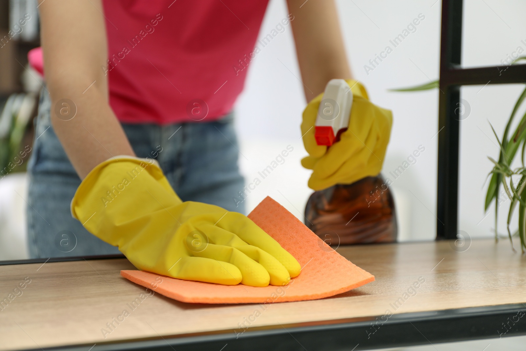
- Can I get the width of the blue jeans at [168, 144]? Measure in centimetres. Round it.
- My estimate is 32 centimetres.
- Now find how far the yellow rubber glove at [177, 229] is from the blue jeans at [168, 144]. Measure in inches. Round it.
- Somewhere around 16 inches.
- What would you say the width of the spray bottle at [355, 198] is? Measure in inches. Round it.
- Just about 3 inches.
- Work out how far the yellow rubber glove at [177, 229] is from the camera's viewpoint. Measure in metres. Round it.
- Looks like 0.60 metres.
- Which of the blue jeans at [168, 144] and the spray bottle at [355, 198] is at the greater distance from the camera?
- Farther: the blue jeans
